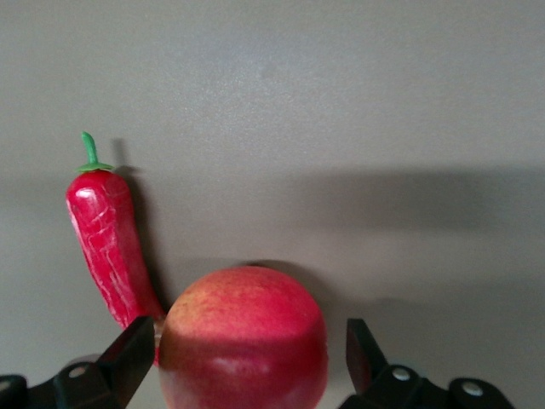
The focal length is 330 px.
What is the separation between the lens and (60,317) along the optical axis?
229 millimetres

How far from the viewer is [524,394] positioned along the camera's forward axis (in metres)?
0.167

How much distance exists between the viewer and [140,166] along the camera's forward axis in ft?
0.631

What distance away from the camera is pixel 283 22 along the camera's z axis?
0.160 m

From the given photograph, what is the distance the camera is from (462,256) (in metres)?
0.161

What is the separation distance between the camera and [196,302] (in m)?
0.139

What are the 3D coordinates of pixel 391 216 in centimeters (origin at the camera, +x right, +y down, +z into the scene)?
(5.9, 0.5, 16.5)

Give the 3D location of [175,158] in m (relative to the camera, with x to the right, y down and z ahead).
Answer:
(-0.056, -0.027, 0.186)

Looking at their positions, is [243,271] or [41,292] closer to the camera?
[243,271]

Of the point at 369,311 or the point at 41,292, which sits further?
the point at 41,292

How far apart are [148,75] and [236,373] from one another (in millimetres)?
157

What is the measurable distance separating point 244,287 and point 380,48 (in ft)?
0.410

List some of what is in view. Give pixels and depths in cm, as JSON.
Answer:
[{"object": "apple", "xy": [243, 336], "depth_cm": 12.6}, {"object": "chili", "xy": [107, 238], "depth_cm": 17.6}]

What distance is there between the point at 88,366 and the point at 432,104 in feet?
0.571

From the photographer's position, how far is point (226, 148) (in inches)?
7.03

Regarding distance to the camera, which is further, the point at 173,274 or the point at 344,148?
the point at 173,274

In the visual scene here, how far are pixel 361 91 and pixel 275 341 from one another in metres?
0.119

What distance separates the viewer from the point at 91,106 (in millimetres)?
192
